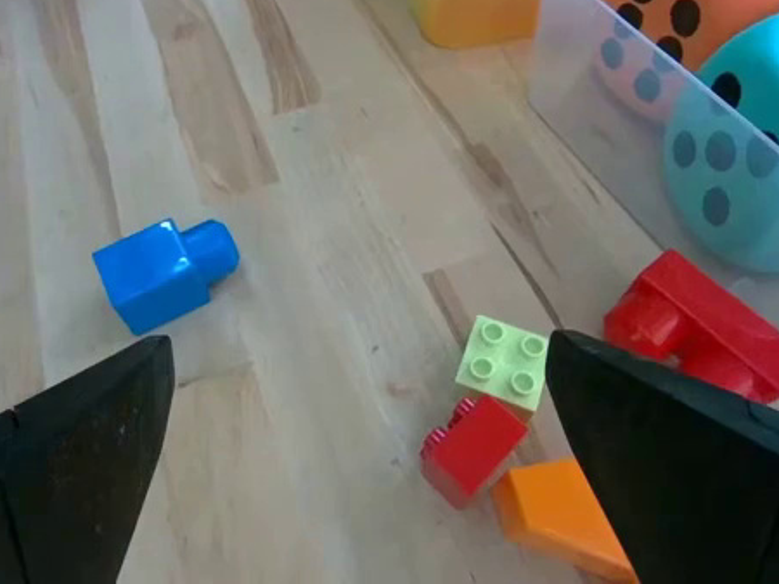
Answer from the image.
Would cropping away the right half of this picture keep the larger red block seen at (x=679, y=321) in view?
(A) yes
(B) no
B
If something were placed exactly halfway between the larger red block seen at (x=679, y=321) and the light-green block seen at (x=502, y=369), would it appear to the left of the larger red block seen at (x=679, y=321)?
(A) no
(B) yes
B
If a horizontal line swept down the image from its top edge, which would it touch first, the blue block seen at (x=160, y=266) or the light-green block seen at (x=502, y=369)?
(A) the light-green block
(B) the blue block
B
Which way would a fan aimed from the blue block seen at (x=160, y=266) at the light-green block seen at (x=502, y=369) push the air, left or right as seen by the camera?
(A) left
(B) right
B
